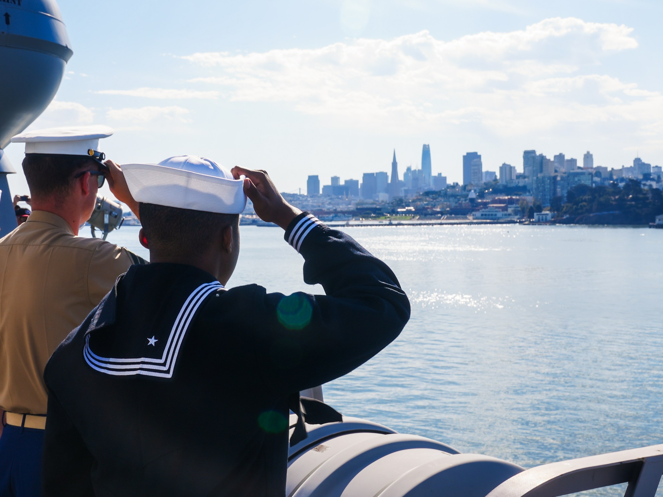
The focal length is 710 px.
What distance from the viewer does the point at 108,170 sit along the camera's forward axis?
2.64 meters

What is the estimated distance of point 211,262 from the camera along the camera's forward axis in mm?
1802

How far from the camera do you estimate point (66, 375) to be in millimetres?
1740

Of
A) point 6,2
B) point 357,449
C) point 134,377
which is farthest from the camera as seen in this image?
point 6,2

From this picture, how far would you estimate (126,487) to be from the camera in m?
1.68

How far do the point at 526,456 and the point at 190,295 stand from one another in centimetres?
1172

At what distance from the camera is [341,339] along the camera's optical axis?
161 cm

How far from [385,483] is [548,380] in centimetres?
1666

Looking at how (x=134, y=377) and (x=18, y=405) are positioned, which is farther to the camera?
(x=18, y=405)

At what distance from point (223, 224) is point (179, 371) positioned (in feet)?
1.29

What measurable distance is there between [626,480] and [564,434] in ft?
39.4

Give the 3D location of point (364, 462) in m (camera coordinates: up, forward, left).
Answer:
(-0.92, 3.11, -0.14)

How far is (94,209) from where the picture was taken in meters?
3.42

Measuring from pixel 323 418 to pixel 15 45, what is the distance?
183 inches

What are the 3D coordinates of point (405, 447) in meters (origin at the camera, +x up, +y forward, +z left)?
(-0.88, 3.20, -0.33)

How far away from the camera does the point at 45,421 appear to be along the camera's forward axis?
2.48 m

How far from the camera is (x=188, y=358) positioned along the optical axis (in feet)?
5.32

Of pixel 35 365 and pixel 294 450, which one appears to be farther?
pixel 294 450

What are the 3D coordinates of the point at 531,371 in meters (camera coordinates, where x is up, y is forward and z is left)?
(-3.36, 19.77, -5.47)

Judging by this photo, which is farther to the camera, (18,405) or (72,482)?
(18,405)

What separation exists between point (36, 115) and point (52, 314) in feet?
13.4

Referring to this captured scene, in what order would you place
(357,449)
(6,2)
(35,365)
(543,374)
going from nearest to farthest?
(35,365)
(357,449)
(6,2)
(543,374)

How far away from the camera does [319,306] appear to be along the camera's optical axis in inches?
64.3
